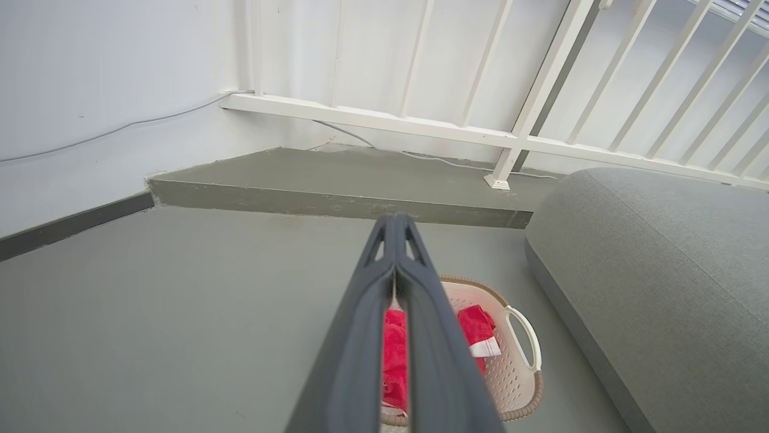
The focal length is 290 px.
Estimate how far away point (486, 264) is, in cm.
77.5
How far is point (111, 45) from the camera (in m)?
0.494
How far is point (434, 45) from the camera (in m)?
0.937
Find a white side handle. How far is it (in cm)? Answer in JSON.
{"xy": [535, 367], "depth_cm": 40.8}
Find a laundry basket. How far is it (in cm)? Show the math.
Pixel: (513, 376)
Endpoints: (476, 281), (533, 411)
Size in the image = √((533 − 476)² + (411 − 281)²) = 142 px
True size ≈ 20.8 cm
Distance = focal length × true size ÷ size in the image = 290 × 20.8 ÷ 142 = 42.5 cm
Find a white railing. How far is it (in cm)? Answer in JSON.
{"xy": [516, 140], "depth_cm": 89.8}
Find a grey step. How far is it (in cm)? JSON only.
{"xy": [353, 182], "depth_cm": 83.9}
